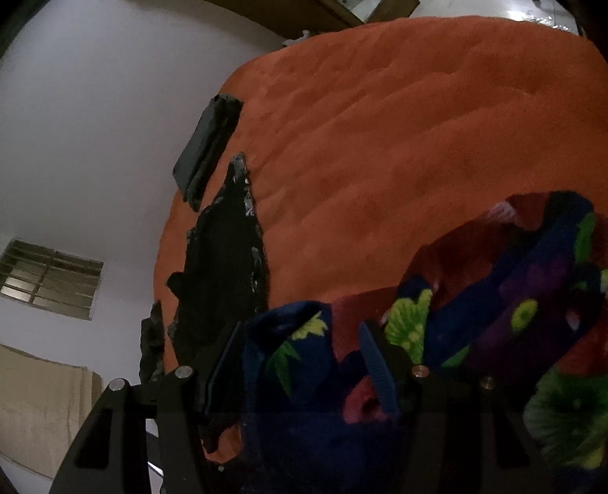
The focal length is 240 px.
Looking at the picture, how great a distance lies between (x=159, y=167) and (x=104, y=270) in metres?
0.85

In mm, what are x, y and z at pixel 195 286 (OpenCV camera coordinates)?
(-240, 86, 490)

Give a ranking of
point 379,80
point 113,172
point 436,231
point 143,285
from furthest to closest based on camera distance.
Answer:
1. point 143,285
2. point 113,172
3. point 379,80
4. point 436,231

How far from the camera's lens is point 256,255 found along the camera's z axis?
0.32m

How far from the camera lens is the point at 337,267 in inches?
8.26

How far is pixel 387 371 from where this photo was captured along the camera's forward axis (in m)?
0.07

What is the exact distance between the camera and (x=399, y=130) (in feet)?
0.60

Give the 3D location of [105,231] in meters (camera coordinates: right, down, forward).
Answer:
(-1.261, -0.118, 1.153)

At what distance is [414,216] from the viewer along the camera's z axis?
0.16 m

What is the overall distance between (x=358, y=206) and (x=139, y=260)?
1.63 meters

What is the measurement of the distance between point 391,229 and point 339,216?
60 mm

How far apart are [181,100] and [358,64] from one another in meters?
1.21

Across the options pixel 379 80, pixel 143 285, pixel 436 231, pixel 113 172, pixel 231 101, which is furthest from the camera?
pixel 143 285

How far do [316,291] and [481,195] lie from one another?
0.532 ft

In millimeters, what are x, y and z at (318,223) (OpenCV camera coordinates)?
(15, -23, 242)

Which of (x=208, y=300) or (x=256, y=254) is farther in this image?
(x=208, y=300)

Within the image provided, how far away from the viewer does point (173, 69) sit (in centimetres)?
90.1

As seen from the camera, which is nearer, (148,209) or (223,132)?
(223,132)

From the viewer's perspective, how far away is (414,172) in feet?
0.54

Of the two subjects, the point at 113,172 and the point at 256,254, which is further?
the point at 113,172

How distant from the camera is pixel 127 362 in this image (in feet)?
2.93

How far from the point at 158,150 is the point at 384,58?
4.309ft

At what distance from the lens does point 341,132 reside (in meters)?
0.24
